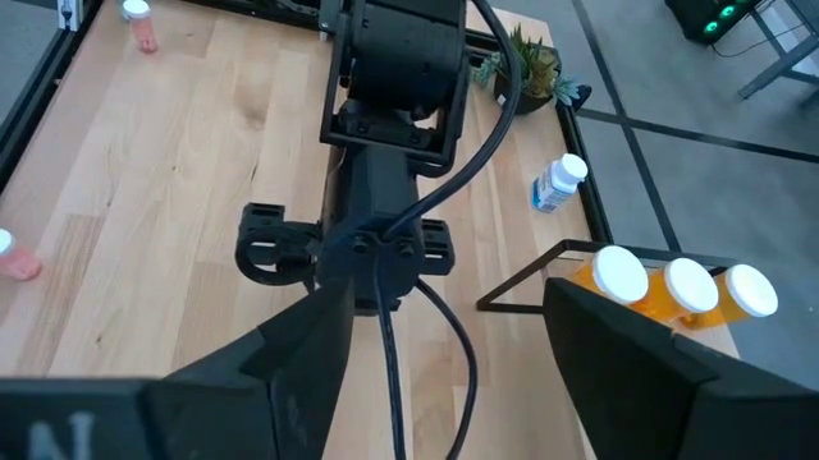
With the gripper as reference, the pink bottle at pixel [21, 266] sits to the left.
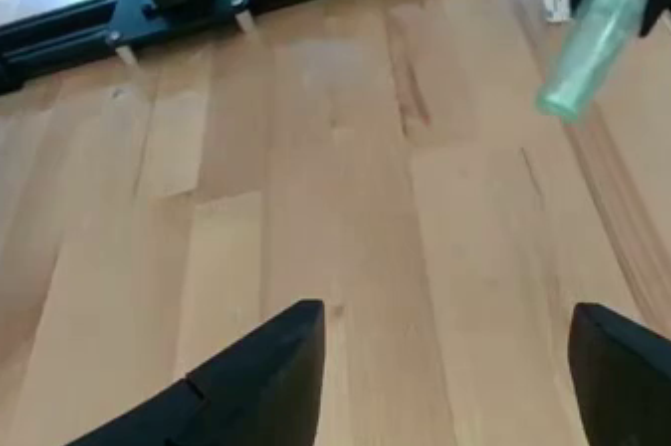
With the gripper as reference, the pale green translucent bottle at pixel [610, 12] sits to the right.
